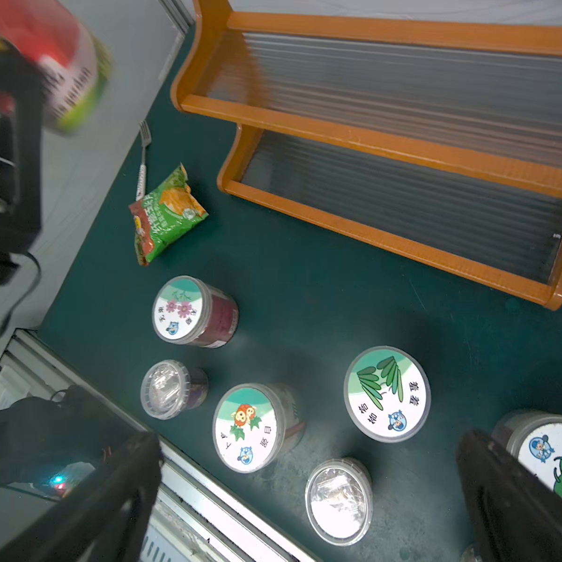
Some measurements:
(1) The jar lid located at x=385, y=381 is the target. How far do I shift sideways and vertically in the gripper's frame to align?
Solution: right: 7.9 centimeters and down: 14.3 centimeters
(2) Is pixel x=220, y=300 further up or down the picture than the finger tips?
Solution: up
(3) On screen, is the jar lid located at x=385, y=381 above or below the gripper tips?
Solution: above
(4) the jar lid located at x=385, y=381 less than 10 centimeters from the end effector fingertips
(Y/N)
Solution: N
